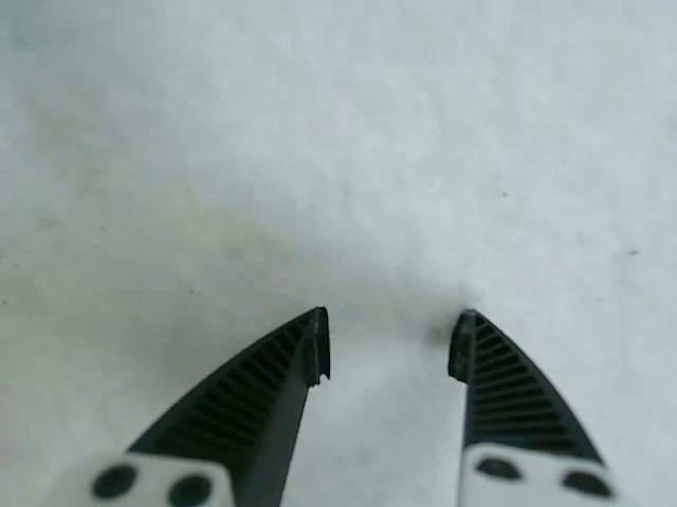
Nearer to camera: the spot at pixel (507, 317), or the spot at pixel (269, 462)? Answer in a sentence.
The spot at pixel (269, 462) is nearer.

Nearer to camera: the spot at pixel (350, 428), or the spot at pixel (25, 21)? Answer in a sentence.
The spot at pixel (25, 21) is nearer.

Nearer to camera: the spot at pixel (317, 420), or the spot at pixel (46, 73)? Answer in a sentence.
The spot at pixel (46, 73) is nearer.

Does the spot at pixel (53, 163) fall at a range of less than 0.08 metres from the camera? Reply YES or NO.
NO

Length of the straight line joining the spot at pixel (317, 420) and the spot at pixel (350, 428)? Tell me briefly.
approx 0.009 metres

